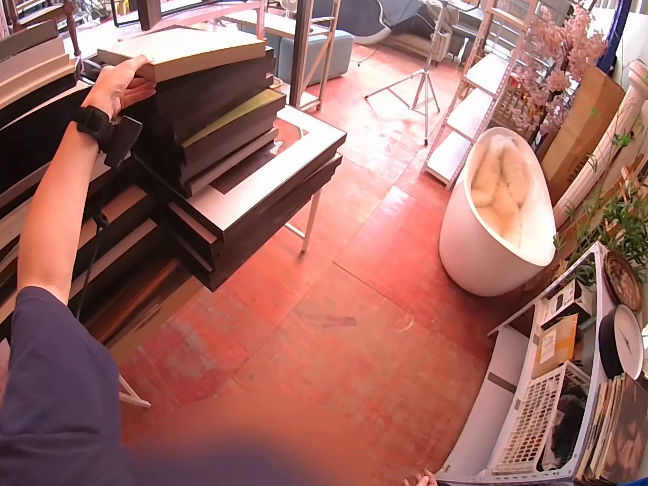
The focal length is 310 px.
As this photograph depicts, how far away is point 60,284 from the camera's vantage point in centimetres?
25.2

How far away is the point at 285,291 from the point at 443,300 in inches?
39.45

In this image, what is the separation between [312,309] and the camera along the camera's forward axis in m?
1.759

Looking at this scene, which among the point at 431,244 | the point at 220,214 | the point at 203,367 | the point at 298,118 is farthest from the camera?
the point at 431,244

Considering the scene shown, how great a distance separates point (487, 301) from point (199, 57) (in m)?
2.110

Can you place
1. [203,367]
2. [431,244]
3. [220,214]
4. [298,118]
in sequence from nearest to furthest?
[220,214] < [298,118] < [203,367] < [431,244]

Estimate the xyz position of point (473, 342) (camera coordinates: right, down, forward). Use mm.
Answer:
(935, 619, 1712)

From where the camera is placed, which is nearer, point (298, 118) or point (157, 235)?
point (157, 235)

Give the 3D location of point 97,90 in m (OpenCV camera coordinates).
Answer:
(-0.275, -0.188, 0.276)

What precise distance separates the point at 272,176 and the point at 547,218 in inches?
76.09

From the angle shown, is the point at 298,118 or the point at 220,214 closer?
the point at 220,214

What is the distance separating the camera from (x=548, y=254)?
1452mm

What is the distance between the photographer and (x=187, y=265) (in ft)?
2.716

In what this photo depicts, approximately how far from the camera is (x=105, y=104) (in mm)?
294

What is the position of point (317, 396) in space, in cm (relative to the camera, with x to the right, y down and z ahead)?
(-1.2, 76.1, 142.1)

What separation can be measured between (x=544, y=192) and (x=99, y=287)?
2624 millimetres

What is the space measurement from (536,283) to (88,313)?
260.1 centimetres

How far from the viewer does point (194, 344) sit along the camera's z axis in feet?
4.841

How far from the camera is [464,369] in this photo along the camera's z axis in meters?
1.596

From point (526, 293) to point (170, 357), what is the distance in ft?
7.851

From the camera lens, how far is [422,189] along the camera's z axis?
2.415m

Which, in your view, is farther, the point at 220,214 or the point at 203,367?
the point at 203,367

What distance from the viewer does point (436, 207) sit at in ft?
7.586
